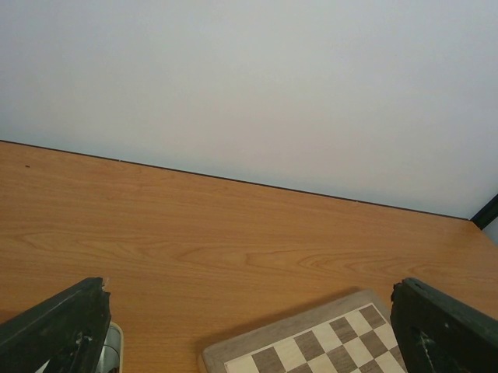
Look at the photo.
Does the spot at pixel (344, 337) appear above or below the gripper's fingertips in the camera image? below
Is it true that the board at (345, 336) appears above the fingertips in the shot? no
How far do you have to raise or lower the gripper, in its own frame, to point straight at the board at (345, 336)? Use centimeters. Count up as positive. -26.7
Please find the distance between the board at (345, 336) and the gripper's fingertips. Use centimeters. 35.9
